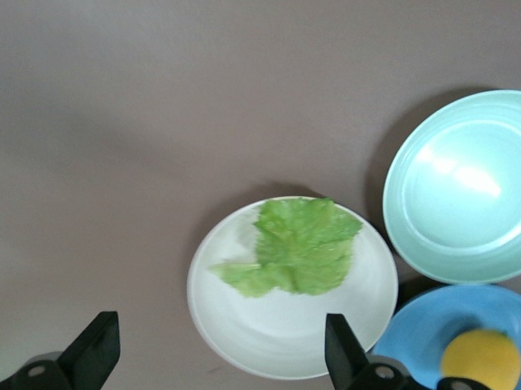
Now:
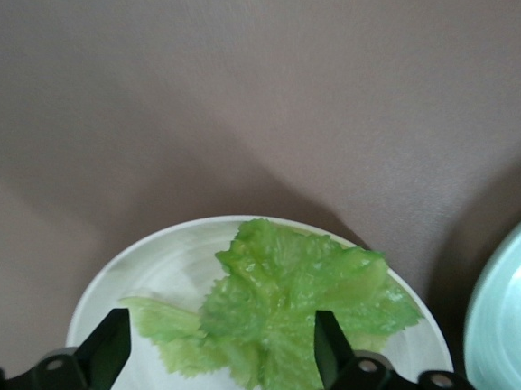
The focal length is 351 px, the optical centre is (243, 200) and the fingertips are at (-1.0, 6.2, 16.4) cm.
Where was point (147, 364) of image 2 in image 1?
[231, 301]
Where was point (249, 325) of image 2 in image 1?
[280, 257]
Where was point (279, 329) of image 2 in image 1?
[296, 255]
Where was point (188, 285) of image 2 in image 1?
[241, 248]
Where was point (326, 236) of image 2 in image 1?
[300, 198]
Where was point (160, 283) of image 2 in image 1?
[226, 252]
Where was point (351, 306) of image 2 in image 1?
[324, 227]
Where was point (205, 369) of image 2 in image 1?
[264, 290]
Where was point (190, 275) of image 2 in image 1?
[241, 242]
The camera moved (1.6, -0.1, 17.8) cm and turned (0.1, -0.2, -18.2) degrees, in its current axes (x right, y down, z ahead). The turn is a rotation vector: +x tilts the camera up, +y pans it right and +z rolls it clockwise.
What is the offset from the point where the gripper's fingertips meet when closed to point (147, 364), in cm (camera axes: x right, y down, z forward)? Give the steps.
Match in image 1: (231, 301)
Lens distortion: small
Without the rotation = (231, 301) rotated by (-0.1, 0.2, 18.2) degrees = (201, 293)
Parallax in y = 293 − 364 = -71 px
Pixels from centre = 293 − 200 = 93 px
Depth = (focal length × move down − pixels from centre × move ahead) ÷ parallax = (351 × (-0.1) − 93 × 17.8) ÷ (-71) = (-35.1 − 1655.4) ÷ (-71) = -1690.5 ÷ (-71) = 23.8 cm
Right of the camera = (x − centre x) × depth ÷ focal length = (147 − 243) × 23.8 ÷ 351 = -6.5 cm
Down from the camera = (y − centre y) × depth ÷ focal length = (364 − 200) × 23.8 ÷ 351 = 11.1 cm
Offset = (right, down, depth) − fingertips = (-6.5, 11.1, 23.8) − (-1.0, 6.2, 16.4) = (-5.5, 4.9, 7.4) cm
If I closed now, would that point be between the fingertips? no
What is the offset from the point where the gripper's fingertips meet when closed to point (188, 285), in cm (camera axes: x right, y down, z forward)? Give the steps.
Match in image 1: (241, 248)
Lens distortion: small
Without the rotation = (241, 248) rotated by (-0.1, 0.2, 18.2) degrees = (227, 246)
Parallax in x = 227 − 188 = 39 px
Pixels from centre = 227 − 243 = -16 px
Depth = (focal length × move right − pixels from centre × move ahead) ÷ parallax = (351 × 1.6 − (-16) × 17.8) ÷ 39 = (561.6 − (-284.8)) ÷ 39 = 846.4 ÷ 39 = 21.7 cm
Right of the camera = (x − centre x) × depth ÷ focal length = (188 − 243) × 21.7 ÷ 351 = -3.4 cm
Down from the camera = (y − centre y) × depth ÷ focal length = (285 − 200) × 21.7 ÷ 351 = 5.3 cm
Offset = (right, down, depth) − fingertips = (-3.4, 5.3, 21.7) − (-1.0, 6.2, 16.4) = (-2.4, -0.9, 5.3) cm
If I closed now, would that point be between the fingertips? no
